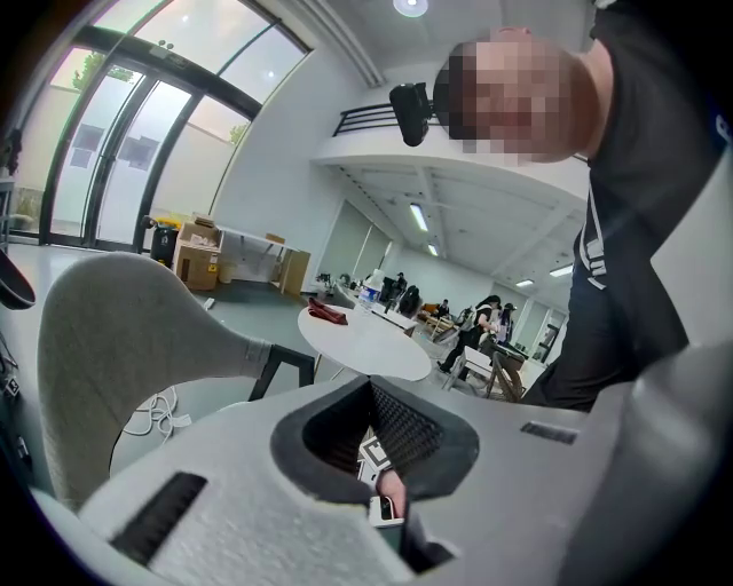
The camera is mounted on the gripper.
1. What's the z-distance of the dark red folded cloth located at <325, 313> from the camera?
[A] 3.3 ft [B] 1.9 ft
B
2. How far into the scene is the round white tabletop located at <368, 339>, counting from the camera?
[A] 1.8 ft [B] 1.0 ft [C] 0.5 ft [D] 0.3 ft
A
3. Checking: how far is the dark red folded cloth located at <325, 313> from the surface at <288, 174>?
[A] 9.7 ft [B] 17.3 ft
A
